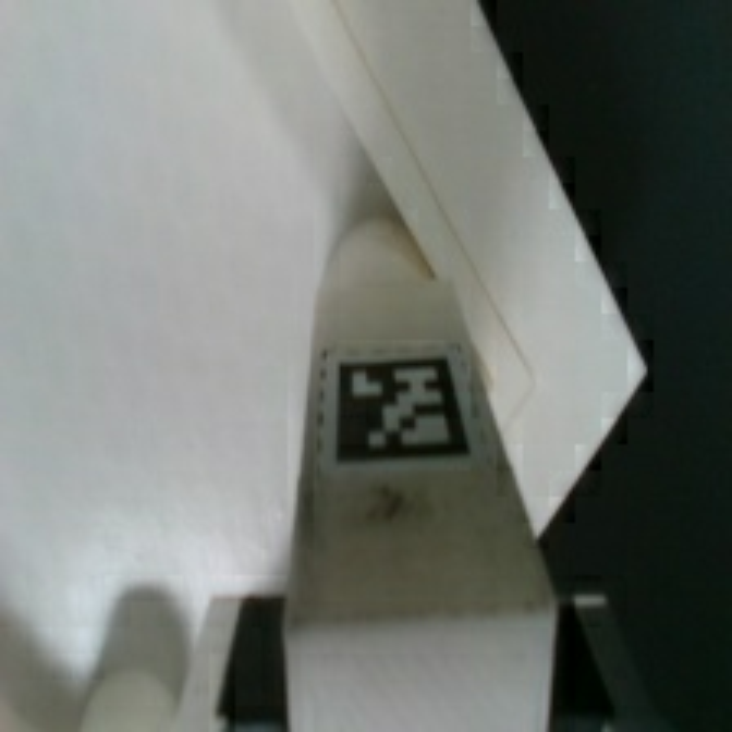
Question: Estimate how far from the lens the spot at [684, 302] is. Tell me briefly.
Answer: Measured from the camera, the spot at [684, 302] is 15.3 cm away.

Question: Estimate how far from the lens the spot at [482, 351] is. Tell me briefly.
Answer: Measured from the camera, the spot at [482, 351] is 12.1 cm away.

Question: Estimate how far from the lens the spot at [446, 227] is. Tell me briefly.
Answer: Measured from the camera, the spot at [446, 227] is 11.4 cm away.

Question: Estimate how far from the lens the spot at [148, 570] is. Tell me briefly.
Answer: Measured from the camera, the spot at [148, 570] is 15.6 cm away.

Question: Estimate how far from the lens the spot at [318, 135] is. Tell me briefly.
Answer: Measured from the camera, the spot at [318, 135] is 13.2 cm away.

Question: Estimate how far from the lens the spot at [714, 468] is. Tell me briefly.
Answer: Measured from the camera, the spot at [714, 468] is 16.7 cm away.

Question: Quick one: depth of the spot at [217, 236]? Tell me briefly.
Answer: In this image, the depth of the spot at [217, 236] is roughly 13.6 cm.

